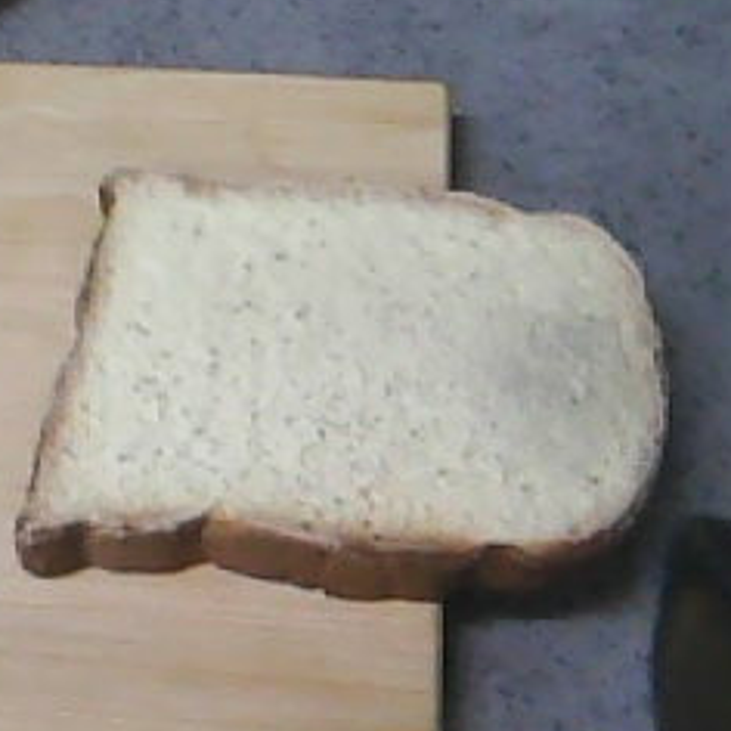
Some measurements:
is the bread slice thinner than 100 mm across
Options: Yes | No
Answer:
No
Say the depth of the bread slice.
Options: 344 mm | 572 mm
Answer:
344 mm
